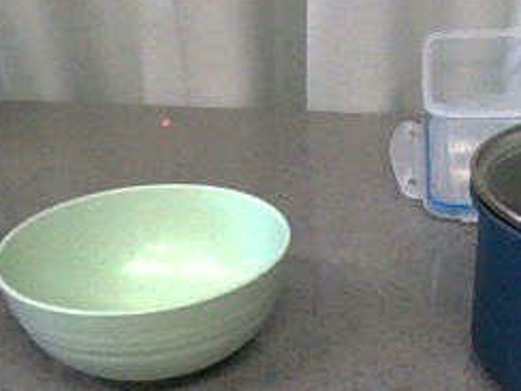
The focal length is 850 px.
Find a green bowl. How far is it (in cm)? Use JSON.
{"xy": [139, 283], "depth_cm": 44.1}
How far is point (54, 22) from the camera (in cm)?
73.2
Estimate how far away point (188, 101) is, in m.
0.76
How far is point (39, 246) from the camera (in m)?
0.40
